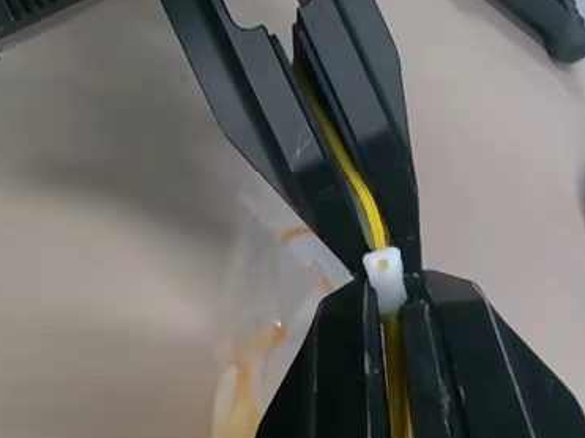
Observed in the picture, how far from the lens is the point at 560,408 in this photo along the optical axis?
0.063 m

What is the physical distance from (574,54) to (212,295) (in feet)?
1.413

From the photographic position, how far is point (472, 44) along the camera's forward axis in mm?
470

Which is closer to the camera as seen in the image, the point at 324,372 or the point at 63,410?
the point at 324,372

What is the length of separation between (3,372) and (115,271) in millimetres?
47

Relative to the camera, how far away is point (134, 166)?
0.754 ft

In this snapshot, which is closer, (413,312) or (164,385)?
(413,312)

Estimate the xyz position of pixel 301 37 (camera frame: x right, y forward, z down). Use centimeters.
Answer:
(0.2, 11.6, -3.4)

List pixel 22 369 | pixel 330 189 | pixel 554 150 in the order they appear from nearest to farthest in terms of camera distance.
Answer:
1. pixel 330 189
2. pixel 22 369
3. pixel 554 150

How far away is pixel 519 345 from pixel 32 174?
17.6 centimetres

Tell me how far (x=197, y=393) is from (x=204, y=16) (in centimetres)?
12.9

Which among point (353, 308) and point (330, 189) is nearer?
point (353, 308)

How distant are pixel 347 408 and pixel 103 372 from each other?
0.467 ft

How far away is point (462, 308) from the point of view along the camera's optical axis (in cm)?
7.7

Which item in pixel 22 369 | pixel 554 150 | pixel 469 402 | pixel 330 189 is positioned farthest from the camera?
pixel 554 150

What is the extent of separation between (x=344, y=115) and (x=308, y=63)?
0.044 feet

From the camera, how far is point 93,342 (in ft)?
0.632

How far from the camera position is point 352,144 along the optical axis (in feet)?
0.365

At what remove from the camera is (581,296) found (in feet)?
1.338

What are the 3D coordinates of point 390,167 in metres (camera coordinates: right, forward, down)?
(0.018, 0.112, -0.009)

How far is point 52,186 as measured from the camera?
20.8 cm

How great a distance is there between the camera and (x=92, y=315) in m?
0.196

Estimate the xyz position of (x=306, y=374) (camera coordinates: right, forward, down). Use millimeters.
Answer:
(2, 72, 18)
